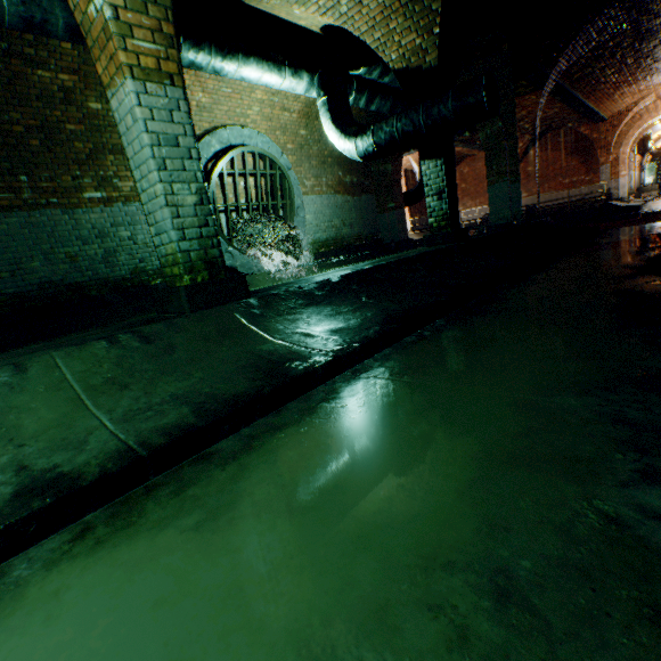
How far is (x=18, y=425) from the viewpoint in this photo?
187 cm

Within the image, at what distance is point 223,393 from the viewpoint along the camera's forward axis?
204 centimetres

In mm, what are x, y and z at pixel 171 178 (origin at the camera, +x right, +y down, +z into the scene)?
(-1297, -1246, 3034)

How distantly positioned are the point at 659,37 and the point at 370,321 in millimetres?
14507

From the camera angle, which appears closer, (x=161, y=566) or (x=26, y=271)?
(x=161, y=566)

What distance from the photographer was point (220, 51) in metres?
5.85

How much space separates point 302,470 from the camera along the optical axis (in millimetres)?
1420

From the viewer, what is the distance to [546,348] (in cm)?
215

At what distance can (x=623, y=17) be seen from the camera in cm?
880

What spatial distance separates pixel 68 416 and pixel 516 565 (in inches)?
83.5

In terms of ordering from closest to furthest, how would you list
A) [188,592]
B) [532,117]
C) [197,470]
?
[188,592], [197,470], [532,117]

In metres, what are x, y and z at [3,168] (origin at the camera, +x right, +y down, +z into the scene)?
(-5.23, -2.60, 6.03)

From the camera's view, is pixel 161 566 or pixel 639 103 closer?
pixel 161 566

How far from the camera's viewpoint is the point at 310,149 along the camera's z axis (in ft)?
34.2

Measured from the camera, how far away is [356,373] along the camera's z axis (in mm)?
2352

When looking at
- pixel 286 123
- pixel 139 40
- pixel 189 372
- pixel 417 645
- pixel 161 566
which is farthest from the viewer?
pixel 286 123

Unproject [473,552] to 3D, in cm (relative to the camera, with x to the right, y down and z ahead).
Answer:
(37, 57, 92)

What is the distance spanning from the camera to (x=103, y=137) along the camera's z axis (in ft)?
22.5

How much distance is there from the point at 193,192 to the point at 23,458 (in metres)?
2.33

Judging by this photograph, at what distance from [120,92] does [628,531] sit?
12.9 ft

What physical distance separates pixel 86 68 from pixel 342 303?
20.7ft

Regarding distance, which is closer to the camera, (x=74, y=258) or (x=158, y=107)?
(x=158, y=107)

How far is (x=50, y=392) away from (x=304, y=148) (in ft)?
32.3
